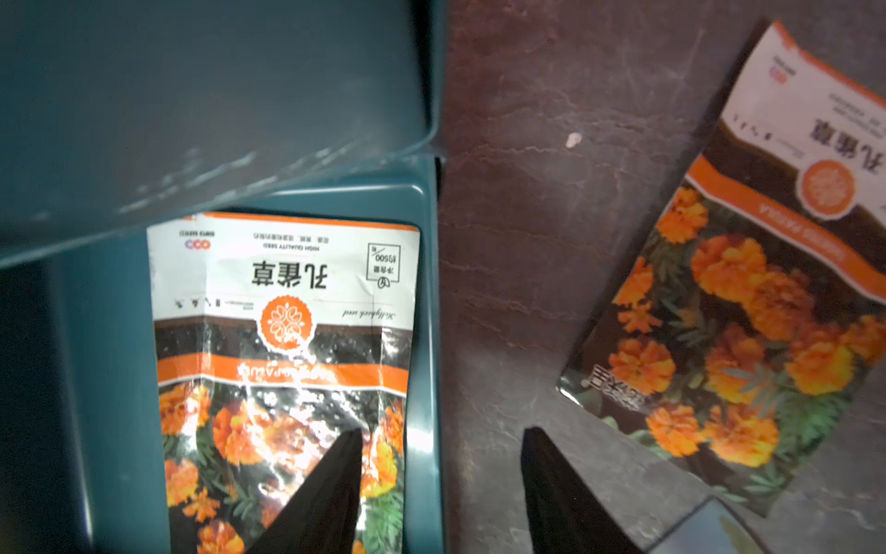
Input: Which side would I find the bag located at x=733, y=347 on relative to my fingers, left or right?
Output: Right.
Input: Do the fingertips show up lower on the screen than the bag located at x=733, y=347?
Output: Yes.
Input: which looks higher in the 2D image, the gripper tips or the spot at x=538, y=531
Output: The gripper tips.
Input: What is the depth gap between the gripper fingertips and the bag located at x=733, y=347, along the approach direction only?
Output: Approx. 4.7 centimetres.
